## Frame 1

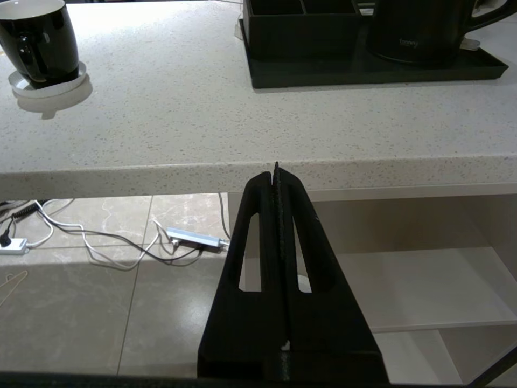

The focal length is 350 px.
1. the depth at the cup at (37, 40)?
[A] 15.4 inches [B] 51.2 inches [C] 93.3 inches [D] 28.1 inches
[A] 15.4 inches
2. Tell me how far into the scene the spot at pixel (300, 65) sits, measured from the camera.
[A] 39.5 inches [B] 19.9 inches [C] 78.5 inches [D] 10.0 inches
[B] 19.9 inches
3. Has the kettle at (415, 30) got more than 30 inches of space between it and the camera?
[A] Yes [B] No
[B] No
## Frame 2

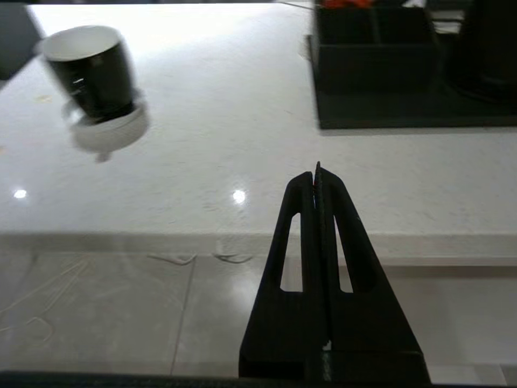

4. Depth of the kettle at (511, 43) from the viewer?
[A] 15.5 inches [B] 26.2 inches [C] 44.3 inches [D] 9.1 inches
[A] 15.5 inches
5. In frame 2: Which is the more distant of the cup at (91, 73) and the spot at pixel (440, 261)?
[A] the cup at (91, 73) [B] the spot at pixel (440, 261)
[A] the cup at (91, 73)
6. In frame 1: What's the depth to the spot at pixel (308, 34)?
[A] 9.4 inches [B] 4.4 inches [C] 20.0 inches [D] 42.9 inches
[C] 20.0 inches
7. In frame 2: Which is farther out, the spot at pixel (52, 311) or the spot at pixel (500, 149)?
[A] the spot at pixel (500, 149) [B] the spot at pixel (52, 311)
[B] the spot at pixel (52, 311)
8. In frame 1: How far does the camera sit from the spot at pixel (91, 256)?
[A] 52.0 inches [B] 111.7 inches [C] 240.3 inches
[A] 52.0 inches
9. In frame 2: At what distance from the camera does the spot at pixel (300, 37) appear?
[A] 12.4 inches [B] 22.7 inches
[B] 22.7 inches
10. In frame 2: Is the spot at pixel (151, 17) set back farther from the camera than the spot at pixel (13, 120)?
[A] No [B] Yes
[B] Yes
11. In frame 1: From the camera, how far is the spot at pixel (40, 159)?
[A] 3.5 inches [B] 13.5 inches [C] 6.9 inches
[B] 13.5 inches
